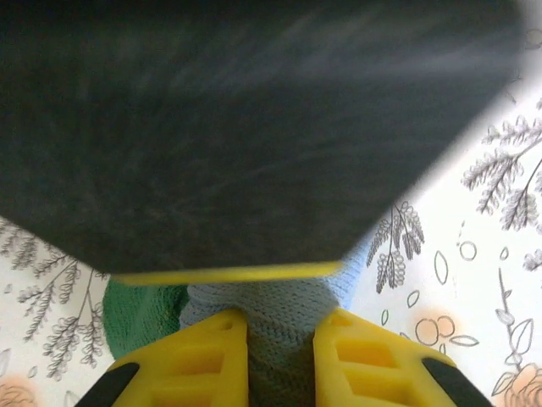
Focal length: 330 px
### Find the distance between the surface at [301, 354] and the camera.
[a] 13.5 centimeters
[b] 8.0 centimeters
[b] 8.0 centimeters

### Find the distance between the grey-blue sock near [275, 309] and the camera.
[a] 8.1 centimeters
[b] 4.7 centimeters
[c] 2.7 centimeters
[a] 8.1 centimeters

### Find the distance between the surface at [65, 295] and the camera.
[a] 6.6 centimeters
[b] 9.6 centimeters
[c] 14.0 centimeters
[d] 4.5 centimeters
[c] 14.0 centimeters

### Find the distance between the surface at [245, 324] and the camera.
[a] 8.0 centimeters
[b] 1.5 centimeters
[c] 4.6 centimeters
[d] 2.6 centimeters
[a] 8.0 centimeters

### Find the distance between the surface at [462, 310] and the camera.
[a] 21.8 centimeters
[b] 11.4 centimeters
[b] 11.4 centimeters

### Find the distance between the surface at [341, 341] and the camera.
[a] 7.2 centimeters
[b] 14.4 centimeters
[a] 7.2 centimeters

